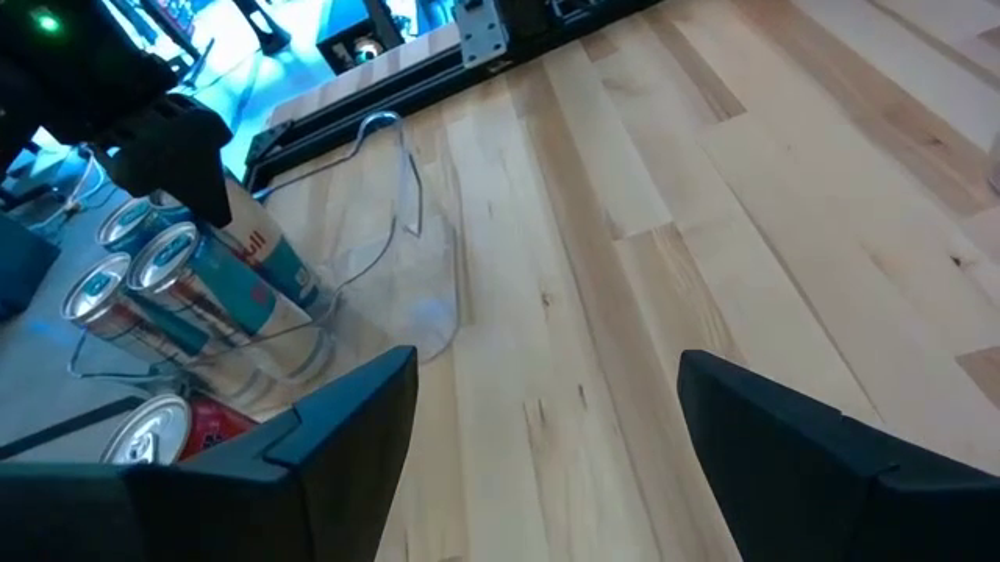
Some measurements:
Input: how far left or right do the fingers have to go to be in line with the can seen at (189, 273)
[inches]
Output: 7.9 inches to the left.
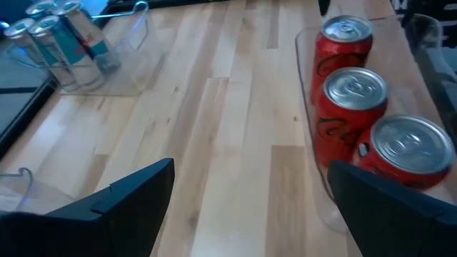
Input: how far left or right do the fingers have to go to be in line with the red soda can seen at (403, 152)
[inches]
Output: 4.8 inches to the right.
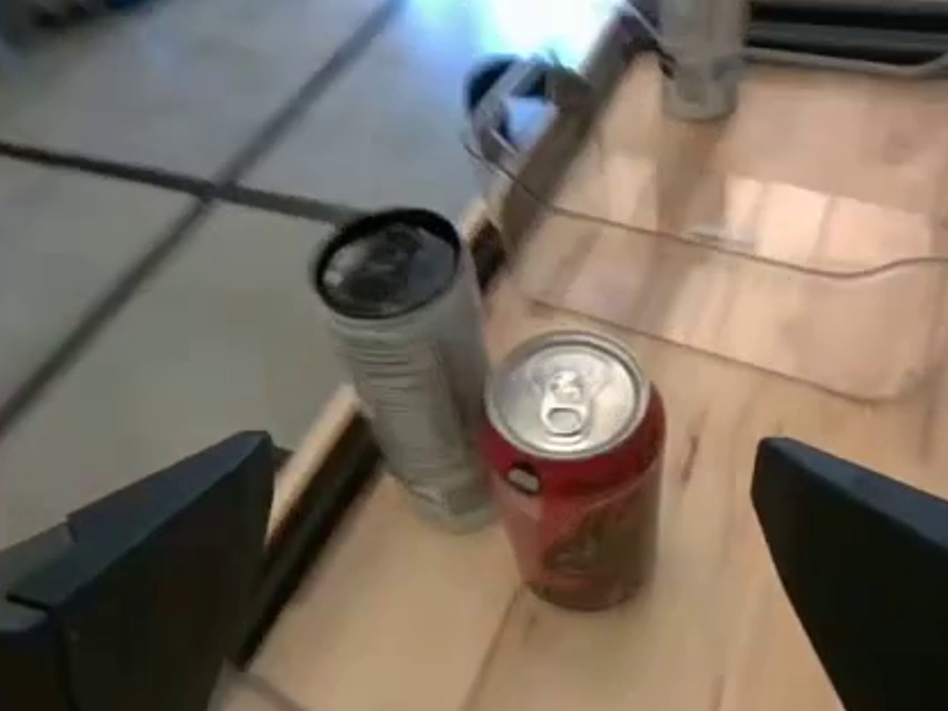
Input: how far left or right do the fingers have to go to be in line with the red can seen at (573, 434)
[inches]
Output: 1.1 inches to the right.
